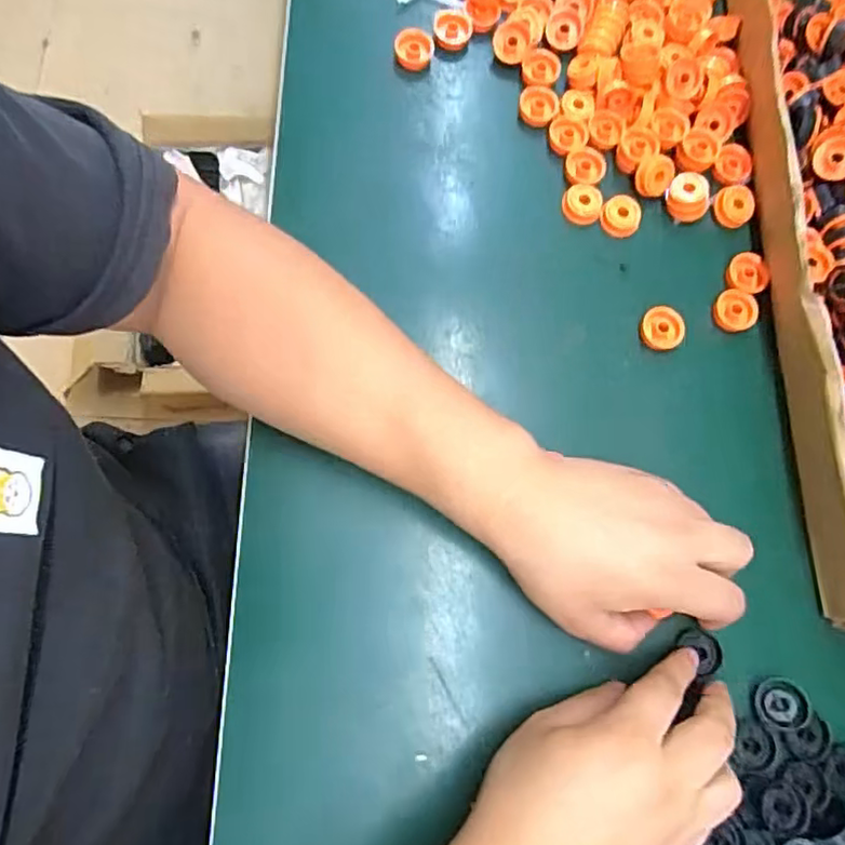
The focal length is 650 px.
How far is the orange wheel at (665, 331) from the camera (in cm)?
40.2
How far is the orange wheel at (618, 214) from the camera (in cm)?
42.0
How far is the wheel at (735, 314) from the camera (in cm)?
40.8
